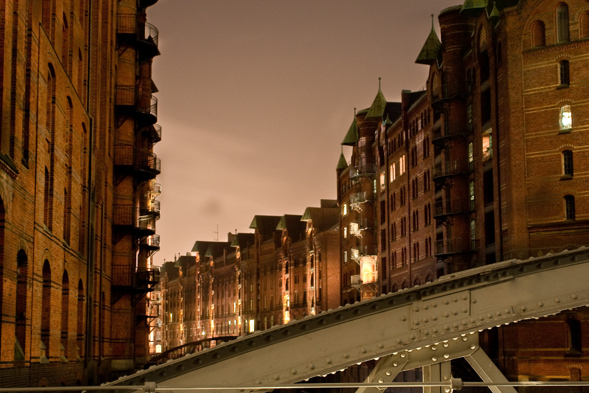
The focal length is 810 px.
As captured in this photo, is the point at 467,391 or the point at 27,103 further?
the point at 467,391

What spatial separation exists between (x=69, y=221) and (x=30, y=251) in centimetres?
601

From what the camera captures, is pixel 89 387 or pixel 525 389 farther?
pixel 525 389

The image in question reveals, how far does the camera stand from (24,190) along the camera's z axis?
15445 millimetres

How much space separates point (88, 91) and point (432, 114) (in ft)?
91.4

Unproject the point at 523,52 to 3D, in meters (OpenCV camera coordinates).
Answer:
(11.00, -6.92, 38.91)

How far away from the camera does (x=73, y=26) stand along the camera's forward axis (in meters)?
23.1

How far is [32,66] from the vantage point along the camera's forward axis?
52.7 ft

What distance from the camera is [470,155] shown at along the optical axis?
45125 mm

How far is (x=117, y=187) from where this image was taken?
36.8m

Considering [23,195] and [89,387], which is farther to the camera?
[23,195]

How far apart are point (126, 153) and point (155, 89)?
19462 millimetres

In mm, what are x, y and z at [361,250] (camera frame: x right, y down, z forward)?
(5523, 4389, 66438)

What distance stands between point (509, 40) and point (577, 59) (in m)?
3.26

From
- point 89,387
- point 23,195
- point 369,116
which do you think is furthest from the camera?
point 369,116

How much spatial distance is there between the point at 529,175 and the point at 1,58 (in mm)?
29448

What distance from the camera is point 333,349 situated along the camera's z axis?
7738 millimetres

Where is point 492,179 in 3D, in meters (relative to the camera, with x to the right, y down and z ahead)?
(10.12, -0.87, 41.44)

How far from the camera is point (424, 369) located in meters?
7.95

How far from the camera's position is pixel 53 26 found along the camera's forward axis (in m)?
19.6

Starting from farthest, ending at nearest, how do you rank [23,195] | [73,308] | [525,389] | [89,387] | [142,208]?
1. [142,208]
2. [525,389]
3. [73,308]
4. [23,195]
5. [89,387]

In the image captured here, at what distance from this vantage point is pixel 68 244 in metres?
21.8

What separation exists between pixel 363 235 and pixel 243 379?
59403 millimetres
